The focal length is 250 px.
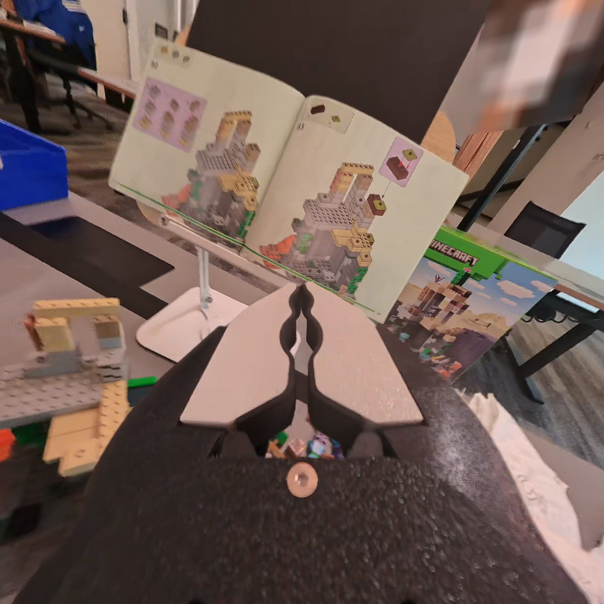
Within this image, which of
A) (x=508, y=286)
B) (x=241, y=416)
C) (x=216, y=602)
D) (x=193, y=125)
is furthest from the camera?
(x=508, y=286)

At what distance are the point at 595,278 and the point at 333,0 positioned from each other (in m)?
2.390

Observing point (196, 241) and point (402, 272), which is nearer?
point (402, 272)

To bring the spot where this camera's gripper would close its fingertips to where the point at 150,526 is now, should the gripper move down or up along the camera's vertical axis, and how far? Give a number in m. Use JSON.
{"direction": "down", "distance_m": 0.047}

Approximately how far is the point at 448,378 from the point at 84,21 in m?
4.722

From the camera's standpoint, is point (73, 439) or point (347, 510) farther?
point (73, 439)

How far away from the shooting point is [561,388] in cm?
194.1

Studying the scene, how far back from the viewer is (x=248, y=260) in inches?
11.51

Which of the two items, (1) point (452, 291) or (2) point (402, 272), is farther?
(1) point (452, 291)

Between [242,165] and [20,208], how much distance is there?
539mm

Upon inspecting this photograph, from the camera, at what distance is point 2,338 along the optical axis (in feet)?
1.022

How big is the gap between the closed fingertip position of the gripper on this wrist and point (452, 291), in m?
0.277

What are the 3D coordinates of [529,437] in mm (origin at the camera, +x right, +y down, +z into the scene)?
(419, 249, 466)

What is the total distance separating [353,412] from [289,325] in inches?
1.64

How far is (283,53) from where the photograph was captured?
10.41 inches

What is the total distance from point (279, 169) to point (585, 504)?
26.35 inches

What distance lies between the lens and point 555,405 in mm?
1750

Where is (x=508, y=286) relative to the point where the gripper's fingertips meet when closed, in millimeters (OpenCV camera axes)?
(257, -11, 171)

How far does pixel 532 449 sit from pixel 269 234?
494mm

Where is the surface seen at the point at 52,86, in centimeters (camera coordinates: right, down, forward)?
(-338.7, -291.4, 343.4)

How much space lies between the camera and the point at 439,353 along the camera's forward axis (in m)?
0.384

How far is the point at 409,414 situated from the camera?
6.5 centimetres

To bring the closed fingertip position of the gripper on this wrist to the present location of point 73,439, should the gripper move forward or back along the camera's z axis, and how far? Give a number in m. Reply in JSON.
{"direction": "forward", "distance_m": 0.048}

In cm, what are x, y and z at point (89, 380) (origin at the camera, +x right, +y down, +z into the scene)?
(-18.2, 6.7, 21.7)

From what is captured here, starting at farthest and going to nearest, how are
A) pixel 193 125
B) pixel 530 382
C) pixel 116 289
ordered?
pixel 530 382
pixel 116 289
pixel 193 125

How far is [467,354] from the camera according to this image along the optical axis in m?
0.373

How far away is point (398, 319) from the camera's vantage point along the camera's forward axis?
37.7 cm
